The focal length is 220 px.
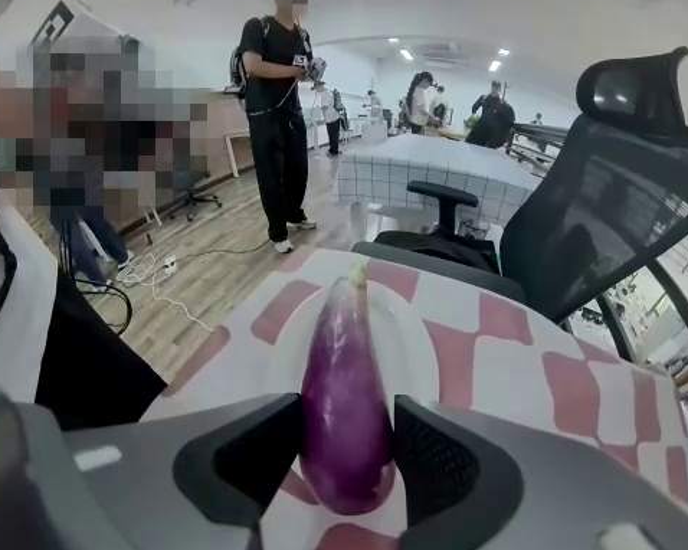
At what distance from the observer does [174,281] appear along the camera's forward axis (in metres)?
1.369

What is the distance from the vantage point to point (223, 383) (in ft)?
0.502

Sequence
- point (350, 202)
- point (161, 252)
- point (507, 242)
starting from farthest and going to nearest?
point (161, 252)
point (350, 202)
point (507, 242)

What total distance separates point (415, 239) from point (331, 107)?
14.824 feet

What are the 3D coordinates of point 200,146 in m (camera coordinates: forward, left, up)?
(2.625, 2.077, 1.909)

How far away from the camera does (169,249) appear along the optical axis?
170.7cm

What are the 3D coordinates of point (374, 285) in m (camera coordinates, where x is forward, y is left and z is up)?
(0.228, -0.033, -0.011)

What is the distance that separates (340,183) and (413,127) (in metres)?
2.954

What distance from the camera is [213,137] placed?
278.0 centimetres

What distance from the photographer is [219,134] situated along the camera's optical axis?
2.855m

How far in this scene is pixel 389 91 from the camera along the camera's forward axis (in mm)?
3907

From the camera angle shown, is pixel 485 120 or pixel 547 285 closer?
pixel 547 285

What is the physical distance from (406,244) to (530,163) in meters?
1.341

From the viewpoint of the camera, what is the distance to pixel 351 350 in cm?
10.3

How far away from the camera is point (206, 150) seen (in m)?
2.736

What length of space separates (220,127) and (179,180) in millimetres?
1234

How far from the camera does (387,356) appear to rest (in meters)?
0.167

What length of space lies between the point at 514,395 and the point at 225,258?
5.852 ft

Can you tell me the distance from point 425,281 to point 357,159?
71.0 cm

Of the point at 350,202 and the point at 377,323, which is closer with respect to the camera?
the point at 377,323

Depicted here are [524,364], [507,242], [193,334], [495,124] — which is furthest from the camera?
[495,124]

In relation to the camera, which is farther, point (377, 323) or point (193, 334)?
point (193, 334)

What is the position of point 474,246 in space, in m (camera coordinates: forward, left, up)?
(0.535, -0.351, 0.080)
